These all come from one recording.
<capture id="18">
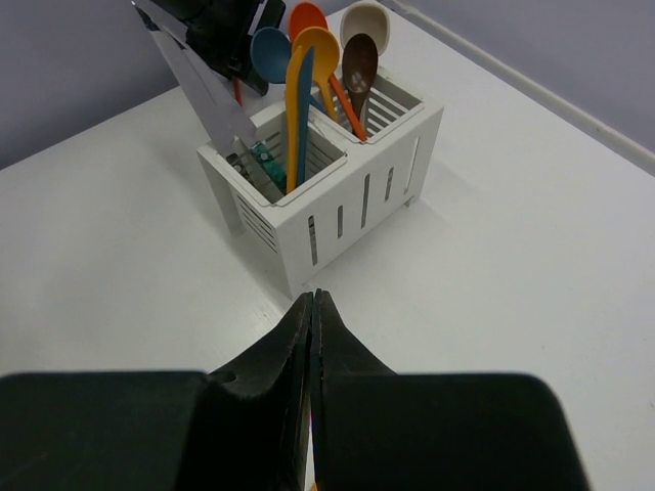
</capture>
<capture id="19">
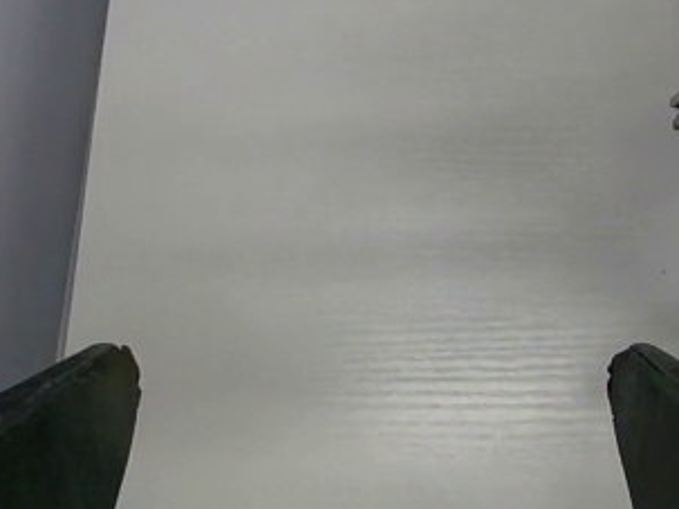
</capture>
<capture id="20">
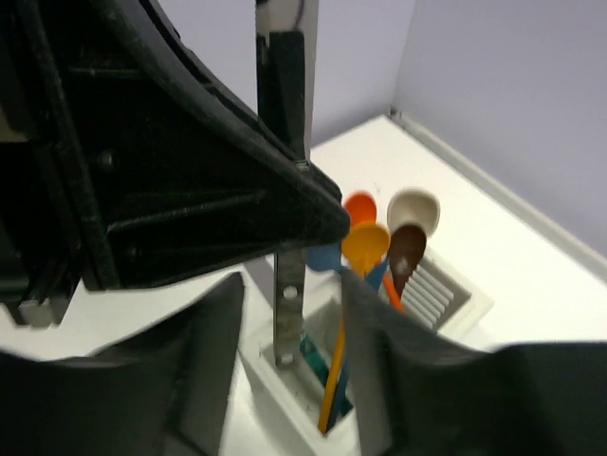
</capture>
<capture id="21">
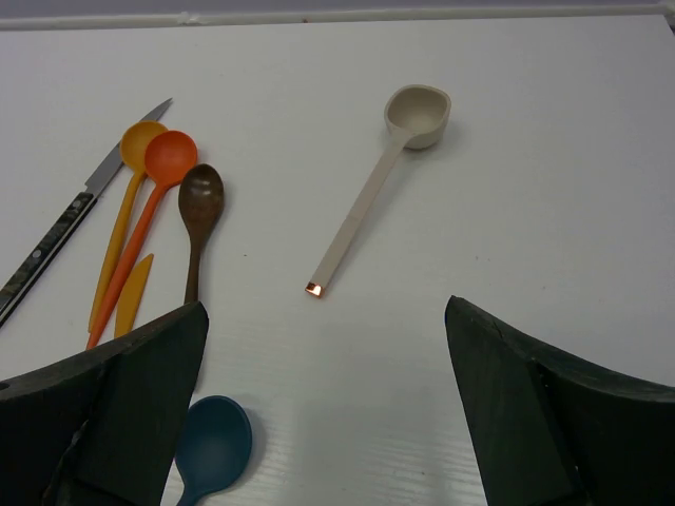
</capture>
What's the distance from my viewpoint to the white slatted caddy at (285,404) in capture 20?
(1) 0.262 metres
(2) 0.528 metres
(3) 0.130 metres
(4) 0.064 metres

1

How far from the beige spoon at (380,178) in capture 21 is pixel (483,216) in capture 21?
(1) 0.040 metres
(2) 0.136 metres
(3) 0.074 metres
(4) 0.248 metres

3

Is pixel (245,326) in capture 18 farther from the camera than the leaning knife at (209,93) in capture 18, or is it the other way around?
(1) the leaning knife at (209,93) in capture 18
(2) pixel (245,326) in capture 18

2

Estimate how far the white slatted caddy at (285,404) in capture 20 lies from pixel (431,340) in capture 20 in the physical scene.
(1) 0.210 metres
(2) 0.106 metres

1

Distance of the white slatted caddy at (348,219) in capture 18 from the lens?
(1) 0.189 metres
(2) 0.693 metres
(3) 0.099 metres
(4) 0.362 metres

4

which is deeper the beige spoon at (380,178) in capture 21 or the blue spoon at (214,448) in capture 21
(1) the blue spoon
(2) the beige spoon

2

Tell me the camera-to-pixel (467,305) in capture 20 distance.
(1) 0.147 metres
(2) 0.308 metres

2

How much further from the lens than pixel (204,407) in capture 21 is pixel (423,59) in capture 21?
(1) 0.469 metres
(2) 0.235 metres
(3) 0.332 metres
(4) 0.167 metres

4

